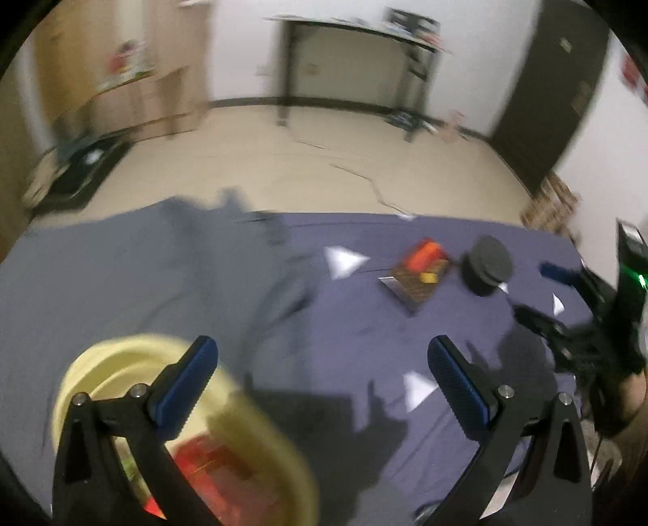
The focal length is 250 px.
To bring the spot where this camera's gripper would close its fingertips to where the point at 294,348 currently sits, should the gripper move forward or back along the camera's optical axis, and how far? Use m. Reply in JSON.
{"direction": "forward", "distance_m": 0.088}

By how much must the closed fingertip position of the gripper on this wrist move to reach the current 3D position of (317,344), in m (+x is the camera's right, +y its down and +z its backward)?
(-0.003, 0.039, -0.109)

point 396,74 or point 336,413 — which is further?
point 396,74

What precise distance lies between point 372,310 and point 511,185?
200.5 centimetres

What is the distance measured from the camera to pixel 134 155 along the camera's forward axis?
1107 millimetres

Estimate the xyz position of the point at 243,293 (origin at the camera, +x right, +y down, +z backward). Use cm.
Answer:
(-7.0, 2.1, -21.7)

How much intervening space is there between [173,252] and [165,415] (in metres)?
0.24

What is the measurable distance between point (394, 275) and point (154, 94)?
65.42 inches

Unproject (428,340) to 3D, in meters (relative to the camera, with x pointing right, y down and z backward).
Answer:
(0.121, 0.080, -0.254)

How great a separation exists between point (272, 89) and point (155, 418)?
198.1cm

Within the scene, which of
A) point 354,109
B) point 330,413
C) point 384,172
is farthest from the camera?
point 354,109

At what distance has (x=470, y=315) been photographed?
27.3cm

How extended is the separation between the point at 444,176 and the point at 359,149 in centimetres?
53.8

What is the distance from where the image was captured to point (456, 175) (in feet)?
4.35

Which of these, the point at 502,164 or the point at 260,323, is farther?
the point at 502,164

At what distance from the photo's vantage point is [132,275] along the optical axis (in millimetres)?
244

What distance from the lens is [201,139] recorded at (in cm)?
121.1

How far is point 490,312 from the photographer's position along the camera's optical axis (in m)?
0.28

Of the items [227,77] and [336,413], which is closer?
[336,413]

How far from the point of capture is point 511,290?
30.1 centimetres

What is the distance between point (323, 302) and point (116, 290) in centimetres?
25.9

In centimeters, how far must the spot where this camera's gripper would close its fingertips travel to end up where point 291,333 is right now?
9.5

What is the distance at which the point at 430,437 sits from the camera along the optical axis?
0.20 metres

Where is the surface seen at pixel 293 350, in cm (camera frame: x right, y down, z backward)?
(-2.5, 7.3, -21.7)

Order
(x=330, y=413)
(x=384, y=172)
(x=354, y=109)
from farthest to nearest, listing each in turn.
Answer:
(x=354, y=109) > (x=384, y=172) > (x=330, y=413)

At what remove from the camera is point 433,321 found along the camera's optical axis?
26.4 cm

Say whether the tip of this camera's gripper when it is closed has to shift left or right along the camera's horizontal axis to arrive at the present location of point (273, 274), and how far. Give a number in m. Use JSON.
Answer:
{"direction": "left", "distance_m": 0.043}
